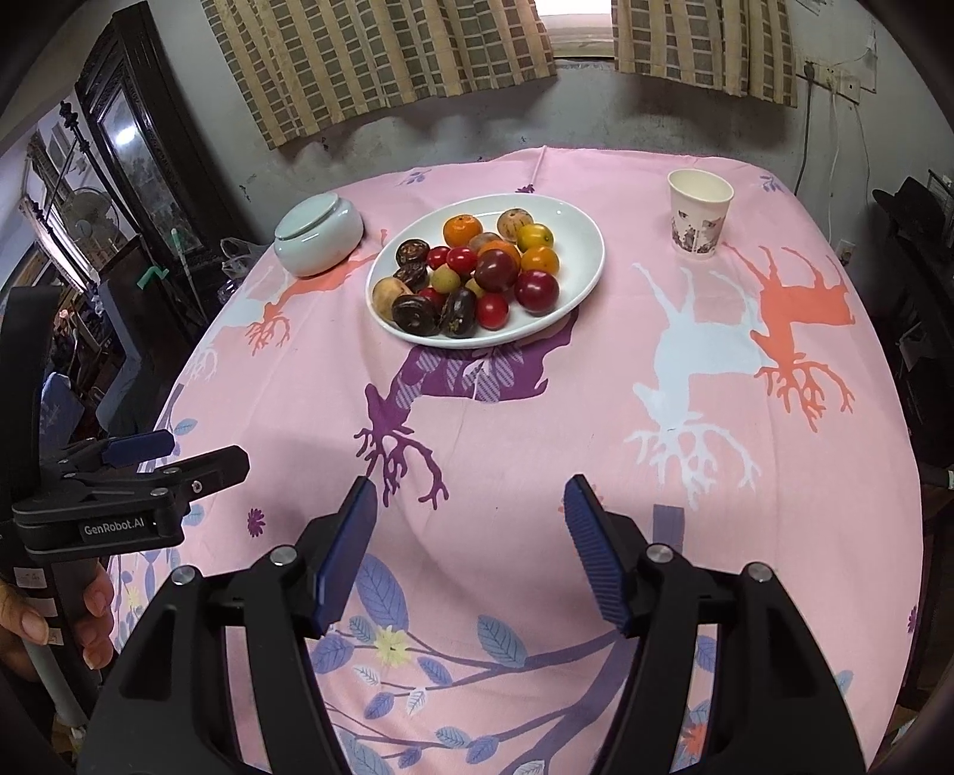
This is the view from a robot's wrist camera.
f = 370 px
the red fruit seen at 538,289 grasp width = 38mm
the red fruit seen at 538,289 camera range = 308mm
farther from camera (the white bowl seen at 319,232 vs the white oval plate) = the white bowl
